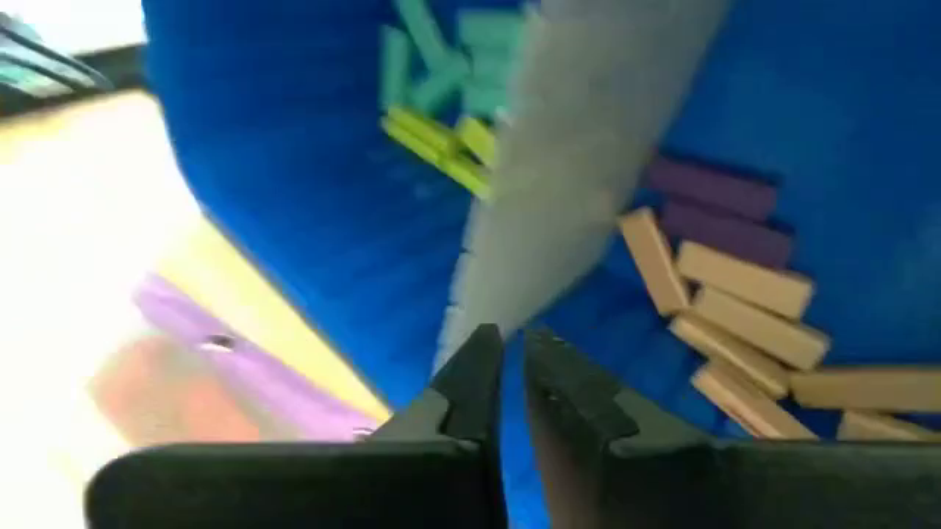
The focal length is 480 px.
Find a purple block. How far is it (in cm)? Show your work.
Pixel: (740, 237)
Edge pixels: (721, 250), (732, 217)
Span in the image = sqrt((732 - 721)**2 + (250 - 217)**2) = 35 px
Real span ~ 2.2 cm
Distance = focal length * real span / span in the image = 480 * 2.2 / 35 = 30.2 cm
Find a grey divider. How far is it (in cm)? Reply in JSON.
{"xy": [612, 50], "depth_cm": 18.9}
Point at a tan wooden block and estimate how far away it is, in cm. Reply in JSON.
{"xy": [772, 288], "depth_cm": 28.8}
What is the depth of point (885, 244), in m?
0.26
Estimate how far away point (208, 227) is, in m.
0.35
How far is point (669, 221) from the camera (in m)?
0.31
